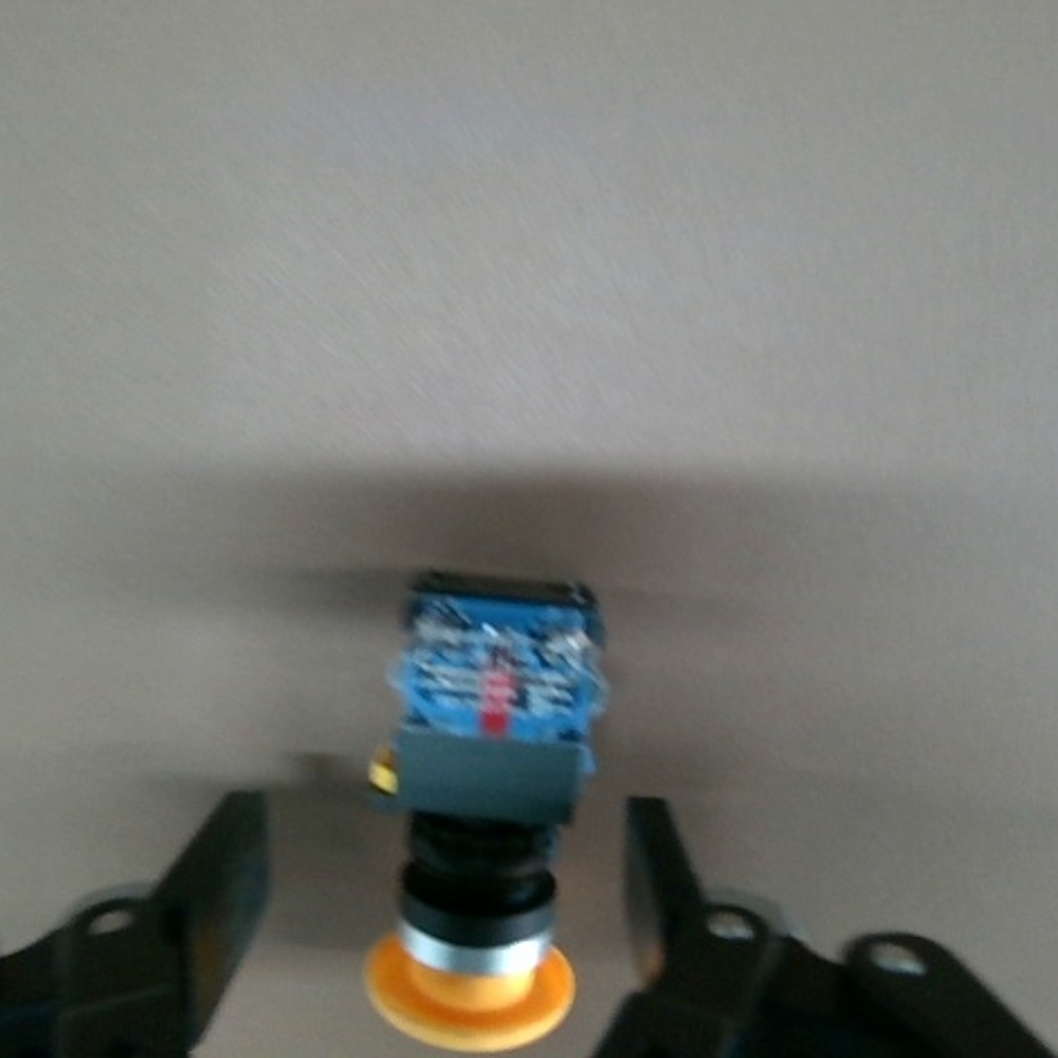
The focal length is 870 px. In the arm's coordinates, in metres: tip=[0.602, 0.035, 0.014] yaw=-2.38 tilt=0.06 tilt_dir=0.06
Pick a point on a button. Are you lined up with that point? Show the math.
Button: at (470, 967)
Spot straight below the gripper: (451, 838)
Gap right in the picture ≈ 0.005 m
Gap up in the picture ≈ -0.015 m
Picture right, in the arm's axes = (cos(yaw), sin(yaw)) = (cos(-2.38), sin(-2.38)) = (-0.724, -0.690)
Picture up, in the arm's axes = (-sin(yaw), cos(yaw)) = (0.690, -0.724)
Move = gap right × picture right + gap up × picture up = 0.005 × (-0.724, -0.690) + (-0.015) × (0.690, -0.724) = (-0.014, 0.007) m
Target = tip + move = (0.602, 0.035) + (-0.014, 0.007) = (0.588, 0.042) m
Distance to move = √((-0.014)² + 0.007²) = 0.016 m
Lined up (within 0.02 m)? 0.016 < 0.02, so yes
